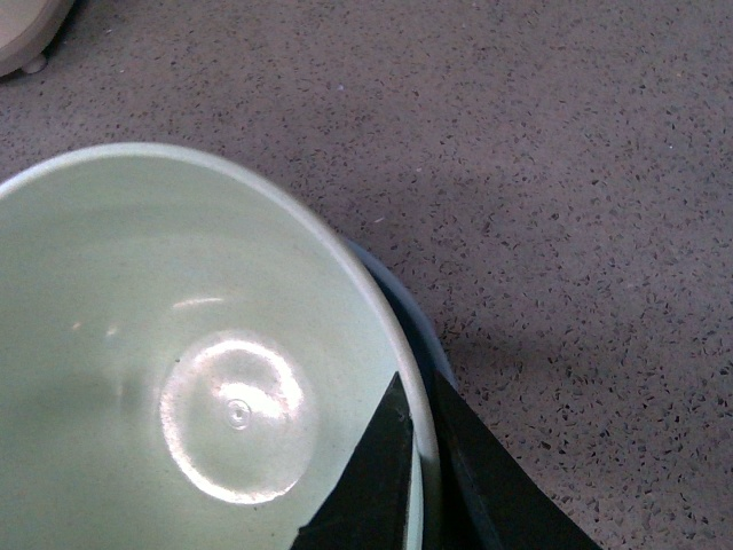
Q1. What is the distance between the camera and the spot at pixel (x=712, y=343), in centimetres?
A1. 16.4 cm

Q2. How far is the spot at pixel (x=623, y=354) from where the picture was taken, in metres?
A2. 0.166 m

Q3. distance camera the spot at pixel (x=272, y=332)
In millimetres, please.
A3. 139 mm

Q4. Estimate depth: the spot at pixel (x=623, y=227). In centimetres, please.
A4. 18.2 cm

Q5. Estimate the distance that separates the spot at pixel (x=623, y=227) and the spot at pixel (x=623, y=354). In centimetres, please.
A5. 5.2 cm

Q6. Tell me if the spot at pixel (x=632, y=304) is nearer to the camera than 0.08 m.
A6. no

